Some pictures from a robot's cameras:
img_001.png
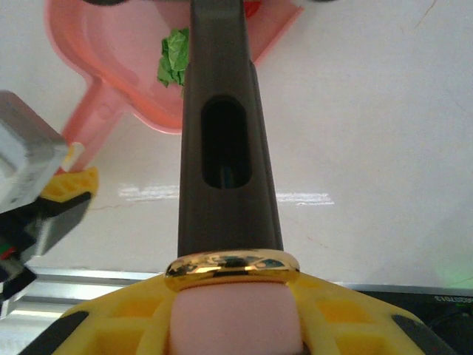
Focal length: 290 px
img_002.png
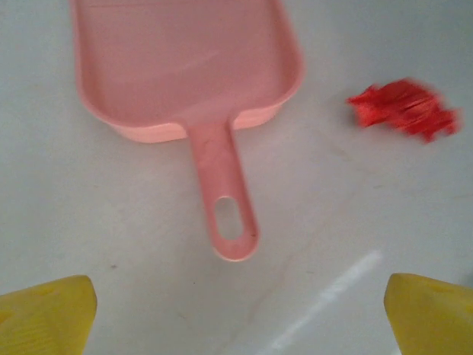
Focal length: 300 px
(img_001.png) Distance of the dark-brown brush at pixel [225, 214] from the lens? The dark-brown brush at pixel [225, 214] appears at a camera distance of 2.7 in.
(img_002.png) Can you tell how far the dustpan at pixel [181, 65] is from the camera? The distance between the lens and the dustpan at pixel [181, 65] is 8.2 in.
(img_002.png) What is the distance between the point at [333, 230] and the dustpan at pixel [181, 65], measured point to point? As the crow flies, the point at [333, 230] to the dustpan at pixel [181, 65] is 6.0 in.
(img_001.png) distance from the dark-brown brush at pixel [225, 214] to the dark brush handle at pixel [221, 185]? The vector from the dark-brown brush at pixel [225, 214] to the dark brush handle at pixel [221, 185] has a length of 0.4 in.
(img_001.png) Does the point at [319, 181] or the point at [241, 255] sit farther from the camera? Comparing the point at [319, 181] with the point at [241, 255], the object at greater depth is the point at [319, 181].
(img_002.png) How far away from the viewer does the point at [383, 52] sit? The distance from the camera to the point at [383, 52] comes out to 9.2 in.
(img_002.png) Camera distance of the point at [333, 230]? The point at [333, 230] has a depth from the camera of 7.6 in.
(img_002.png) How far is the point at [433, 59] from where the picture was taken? The distance from the camera to the point at [433, 59] is 9.3 in.
